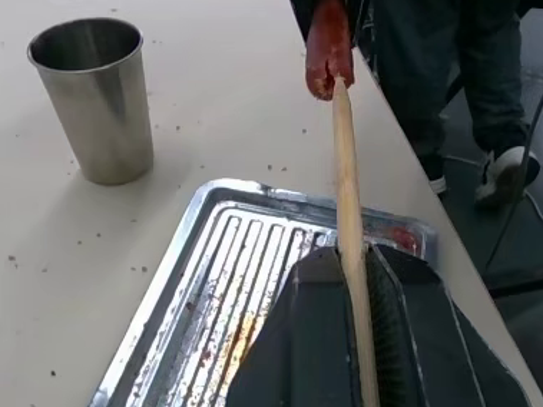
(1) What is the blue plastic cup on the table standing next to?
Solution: The cup isn't blue plastic; it is silver-coloured metal, and it stands near a metal tray.
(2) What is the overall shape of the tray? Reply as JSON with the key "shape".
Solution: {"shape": "rectangular"}
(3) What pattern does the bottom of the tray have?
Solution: Parallel raised ridges
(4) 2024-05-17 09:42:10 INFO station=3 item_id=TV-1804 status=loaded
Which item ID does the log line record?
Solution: The log line records the item ID TV-1804.
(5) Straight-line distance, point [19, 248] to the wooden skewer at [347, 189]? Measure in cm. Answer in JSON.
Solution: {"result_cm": 24.9}
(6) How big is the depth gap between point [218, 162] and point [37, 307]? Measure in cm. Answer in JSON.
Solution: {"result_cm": 8.2}
